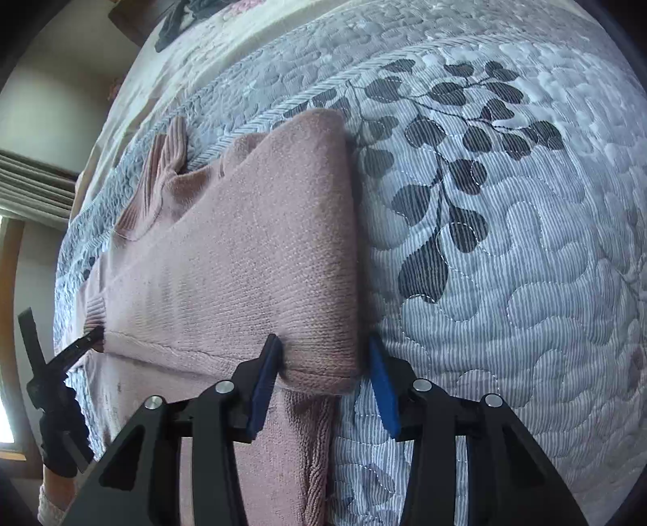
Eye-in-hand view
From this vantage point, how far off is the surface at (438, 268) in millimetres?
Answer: 99 mm
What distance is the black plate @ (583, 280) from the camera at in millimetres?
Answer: I can't tell, because I don't see any black plate.
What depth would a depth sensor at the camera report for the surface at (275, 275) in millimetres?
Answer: 124 mm
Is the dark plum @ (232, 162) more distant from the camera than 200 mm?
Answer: I don't see any dark plum in this image.
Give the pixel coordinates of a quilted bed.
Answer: (506, 243)
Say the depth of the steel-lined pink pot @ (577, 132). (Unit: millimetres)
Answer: I'd need a view that shows the steel-lined pink pot, and this one doesn't.
